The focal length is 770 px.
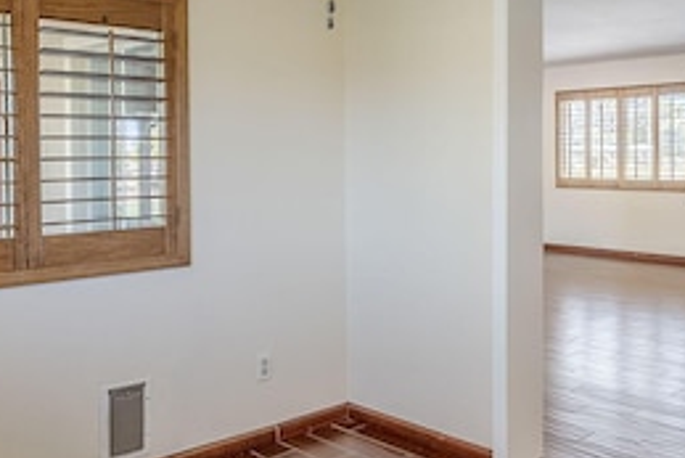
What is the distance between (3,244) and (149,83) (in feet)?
2.87

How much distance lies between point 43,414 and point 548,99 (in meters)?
8.59

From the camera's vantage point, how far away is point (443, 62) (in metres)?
3.38

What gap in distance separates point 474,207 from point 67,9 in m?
1.85

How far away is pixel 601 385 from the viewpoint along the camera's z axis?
4571mm

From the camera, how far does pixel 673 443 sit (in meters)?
3.64

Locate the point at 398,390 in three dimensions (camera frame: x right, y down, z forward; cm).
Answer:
(28, 76, 376)

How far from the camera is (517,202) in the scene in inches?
126

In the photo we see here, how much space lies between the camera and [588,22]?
660 centimetres

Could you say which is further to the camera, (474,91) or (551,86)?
(551,86)

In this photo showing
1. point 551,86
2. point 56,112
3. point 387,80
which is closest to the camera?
point 56,112

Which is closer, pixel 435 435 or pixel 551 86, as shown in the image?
pixel 435 435

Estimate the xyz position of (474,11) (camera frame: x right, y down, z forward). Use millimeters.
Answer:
(571, -931, 3225)

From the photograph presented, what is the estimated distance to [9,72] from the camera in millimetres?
2976

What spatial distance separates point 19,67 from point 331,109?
57.9 inches

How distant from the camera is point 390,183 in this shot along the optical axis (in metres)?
3.70

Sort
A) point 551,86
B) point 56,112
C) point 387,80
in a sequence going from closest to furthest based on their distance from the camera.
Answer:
point 56,112 < point 387,80 < point 551,86

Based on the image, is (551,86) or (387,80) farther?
(551,86)

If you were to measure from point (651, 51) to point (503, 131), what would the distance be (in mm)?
6255

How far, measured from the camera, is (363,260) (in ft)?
12.7

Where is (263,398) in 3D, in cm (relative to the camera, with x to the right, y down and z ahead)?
(-36, 79, 375)

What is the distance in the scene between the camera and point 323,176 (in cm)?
387

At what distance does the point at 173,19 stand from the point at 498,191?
5.20ft
